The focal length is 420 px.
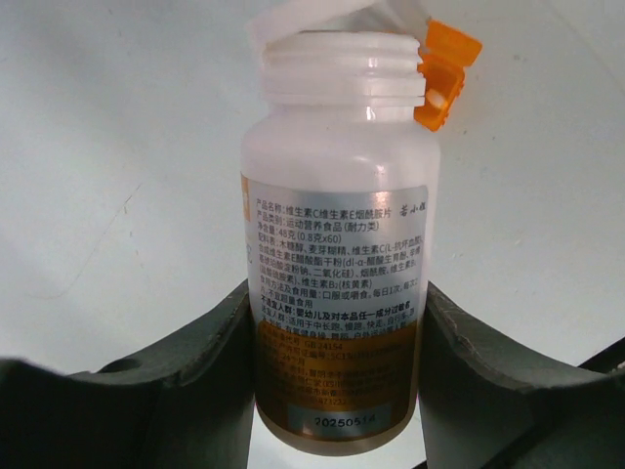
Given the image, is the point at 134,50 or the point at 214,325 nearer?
the point at 214,325

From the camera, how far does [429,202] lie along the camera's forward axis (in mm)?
99

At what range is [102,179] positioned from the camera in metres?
0.342

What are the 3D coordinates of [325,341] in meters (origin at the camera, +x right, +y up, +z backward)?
(0.003, -0.025, -0.099)

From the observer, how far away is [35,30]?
0.326 metres

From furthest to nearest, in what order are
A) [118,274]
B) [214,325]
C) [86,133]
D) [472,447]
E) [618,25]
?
[118,274], [86,133], [618,25], [214,325], [472,447]

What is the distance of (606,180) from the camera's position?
242mm

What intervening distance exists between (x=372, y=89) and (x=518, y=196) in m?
0.209

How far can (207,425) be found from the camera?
0.278 ft

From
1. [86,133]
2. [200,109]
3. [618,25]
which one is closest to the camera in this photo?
[618,25]

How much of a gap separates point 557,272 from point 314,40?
248mm

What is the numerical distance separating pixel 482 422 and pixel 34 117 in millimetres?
388

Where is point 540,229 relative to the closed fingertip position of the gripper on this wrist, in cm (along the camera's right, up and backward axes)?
(13.7, 2.3, -11.1)

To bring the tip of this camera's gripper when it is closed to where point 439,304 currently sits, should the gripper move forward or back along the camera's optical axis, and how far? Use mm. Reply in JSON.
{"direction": "back", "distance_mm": 37}

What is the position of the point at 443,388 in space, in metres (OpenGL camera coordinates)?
(0.032, -0.038, -0.101)

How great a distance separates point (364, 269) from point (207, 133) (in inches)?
9.62

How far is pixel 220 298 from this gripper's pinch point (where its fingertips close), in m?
0.210

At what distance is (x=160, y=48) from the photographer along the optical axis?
0.302 meters

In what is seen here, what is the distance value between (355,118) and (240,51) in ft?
0.749

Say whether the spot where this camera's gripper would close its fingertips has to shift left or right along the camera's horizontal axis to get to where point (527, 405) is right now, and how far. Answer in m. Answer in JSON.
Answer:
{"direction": "right", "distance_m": 0.018}

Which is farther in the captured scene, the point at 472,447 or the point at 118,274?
the point at 118,274

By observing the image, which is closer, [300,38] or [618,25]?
[300,38]

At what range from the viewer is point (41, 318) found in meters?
0.396

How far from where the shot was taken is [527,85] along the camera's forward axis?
24.2 cm

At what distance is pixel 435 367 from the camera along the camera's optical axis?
0.107 metres

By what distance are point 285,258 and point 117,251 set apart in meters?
0.300

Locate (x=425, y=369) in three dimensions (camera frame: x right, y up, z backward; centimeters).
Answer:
(3.2, -3.9, -11.7)
